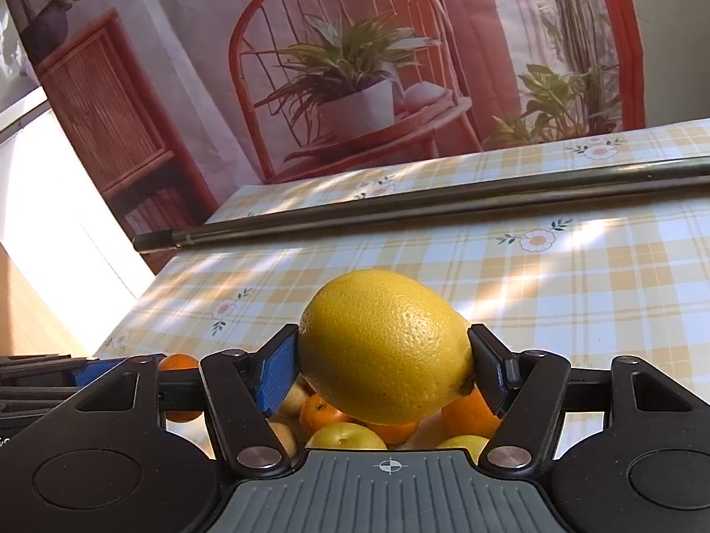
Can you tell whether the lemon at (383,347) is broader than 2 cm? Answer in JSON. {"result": true}
